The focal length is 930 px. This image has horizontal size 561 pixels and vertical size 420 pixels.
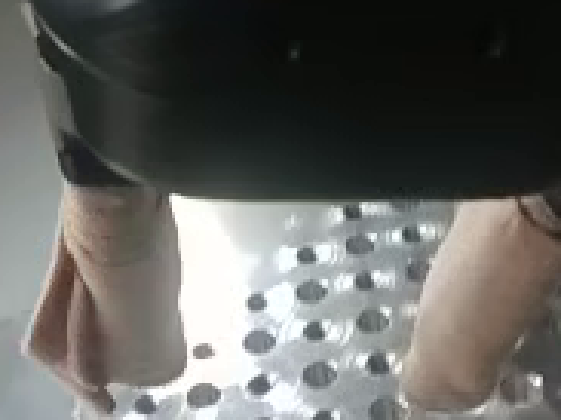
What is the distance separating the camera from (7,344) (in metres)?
0.25

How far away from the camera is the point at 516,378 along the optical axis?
0.667ft

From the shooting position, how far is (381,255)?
24.3 cm

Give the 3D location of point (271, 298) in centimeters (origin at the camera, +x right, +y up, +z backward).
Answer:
(-0.2, -2.3, -24.0)

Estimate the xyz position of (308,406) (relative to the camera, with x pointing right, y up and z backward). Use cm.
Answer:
(0.6, -4.5, -21.0)

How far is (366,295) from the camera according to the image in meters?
0.23

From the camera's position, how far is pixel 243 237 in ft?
0.86

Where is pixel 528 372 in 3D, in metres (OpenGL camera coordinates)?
(0.054, -0.036, -0.203)

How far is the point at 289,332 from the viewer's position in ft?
0.75

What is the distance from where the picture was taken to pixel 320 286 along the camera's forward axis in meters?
0.24

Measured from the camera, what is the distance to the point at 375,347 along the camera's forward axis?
21.9 cm

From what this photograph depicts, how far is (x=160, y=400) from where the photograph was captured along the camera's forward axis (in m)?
0.22
